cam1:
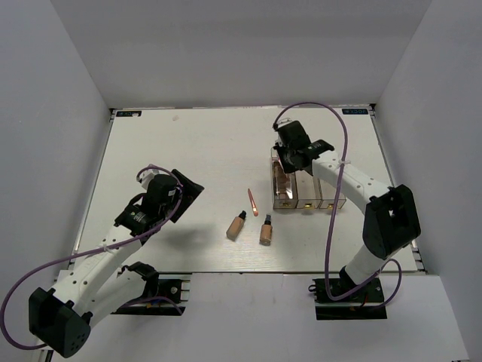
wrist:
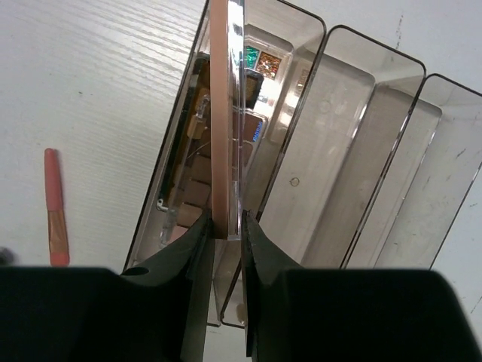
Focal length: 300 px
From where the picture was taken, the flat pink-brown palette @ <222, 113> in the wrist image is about 11.4 centimeters away.
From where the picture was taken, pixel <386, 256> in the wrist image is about 30.8 centimeters away.
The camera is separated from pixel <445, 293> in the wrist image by 3.3 centimeters.
